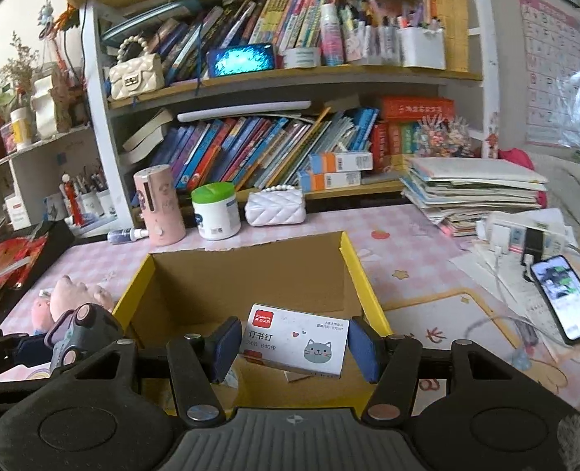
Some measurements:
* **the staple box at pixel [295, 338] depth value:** 13.8 cm
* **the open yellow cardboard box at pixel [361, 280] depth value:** 26.9 cm
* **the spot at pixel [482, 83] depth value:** 60.1 cm
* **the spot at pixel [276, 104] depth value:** 67.2 cm
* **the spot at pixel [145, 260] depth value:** 33.2 cm
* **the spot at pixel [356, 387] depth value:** 28.5 cm
